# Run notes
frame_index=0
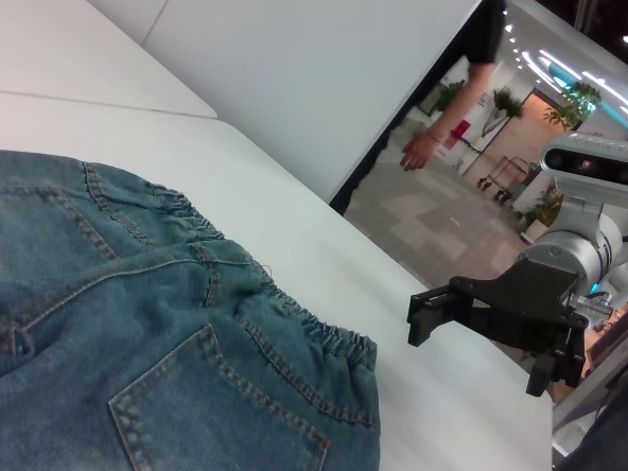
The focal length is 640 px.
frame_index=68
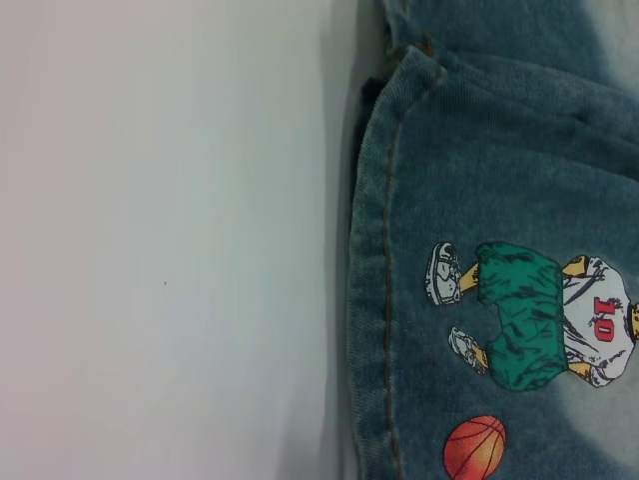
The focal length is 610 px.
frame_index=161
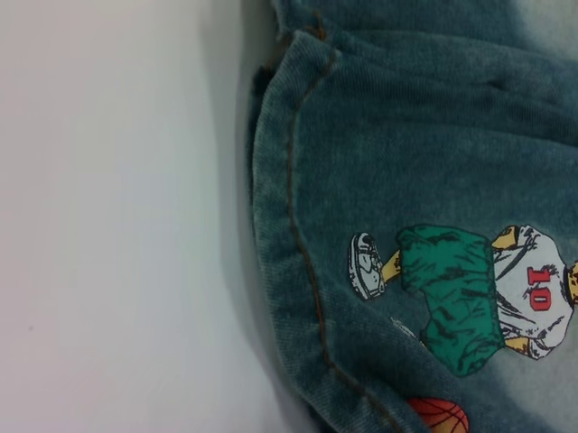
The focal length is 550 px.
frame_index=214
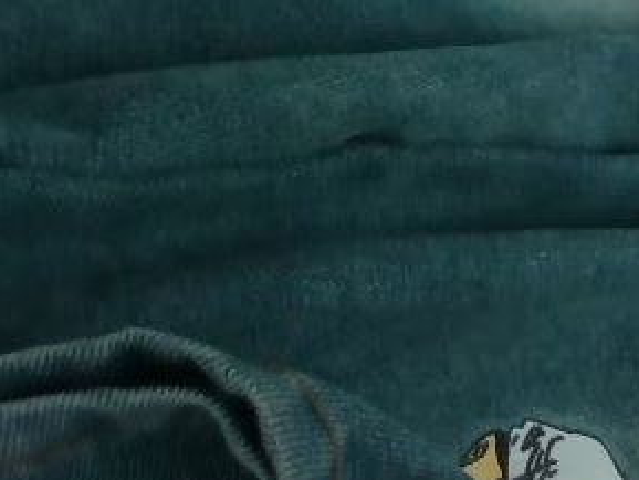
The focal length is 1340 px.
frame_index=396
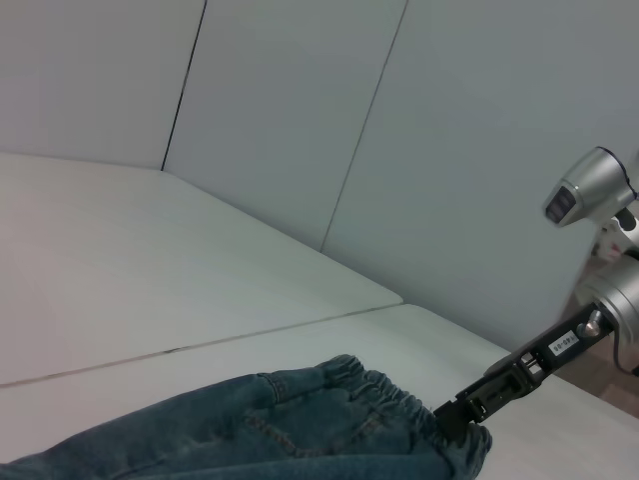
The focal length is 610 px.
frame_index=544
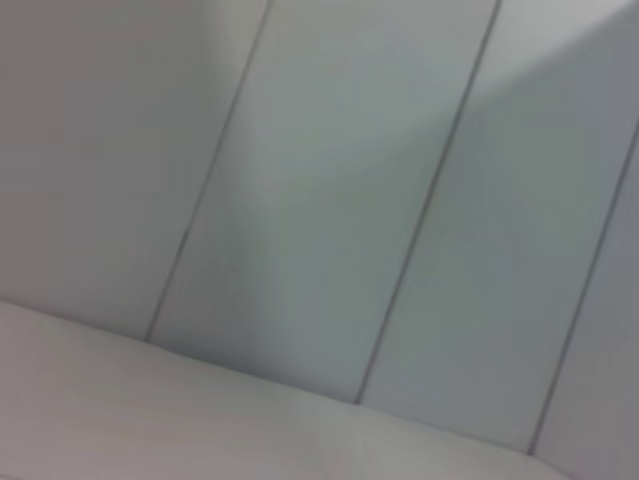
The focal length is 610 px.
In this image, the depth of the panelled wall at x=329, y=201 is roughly 39.8 inches.
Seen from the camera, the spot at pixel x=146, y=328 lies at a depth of 37.0 inches.
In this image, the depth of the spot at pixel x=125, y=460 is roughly 18.8 inches.
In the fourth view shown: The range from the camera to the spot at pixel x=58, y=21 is 9.0 inches.
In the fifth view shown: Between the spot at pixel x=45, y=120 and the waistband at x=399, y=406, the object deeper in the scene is the spot at pixel x=45, y=120.
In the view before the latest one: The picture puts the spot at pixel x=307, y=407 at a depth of 19.4 inches.
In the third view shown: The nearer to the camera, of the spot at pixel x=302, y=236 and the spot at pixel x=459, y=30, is the spot at pixel x=302, y=236.
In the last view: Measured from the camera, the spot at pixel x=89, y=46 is 33.9 inches away.
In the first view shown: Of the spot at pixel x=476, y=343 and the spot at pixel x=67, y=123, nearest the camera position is the spot at pixel x=67, y=123.
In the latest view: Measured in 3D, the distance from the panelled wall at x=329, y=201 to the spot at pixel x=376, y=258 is 5.2 inches.
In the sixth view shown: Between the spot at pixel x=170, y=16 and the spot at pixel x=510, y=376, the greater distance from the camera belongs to the spot at pixel x=510, y=376.
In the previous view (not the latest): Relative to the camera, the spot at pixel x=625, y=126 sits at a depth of 31.8 inches.
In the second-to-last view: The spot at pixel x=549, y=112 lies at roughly 33.6 inches from the camera.
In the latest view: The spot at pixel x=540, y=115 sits 43.9 inches from the camera.
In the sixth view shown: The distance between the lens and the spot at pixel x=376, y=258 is 41.3 inches.
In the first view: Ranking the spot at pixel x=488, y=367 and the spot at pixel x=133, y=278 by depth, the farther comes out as the spot at pixel x=488, y=367.
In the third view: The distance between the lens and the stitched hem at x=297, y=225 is 7.3 inches.
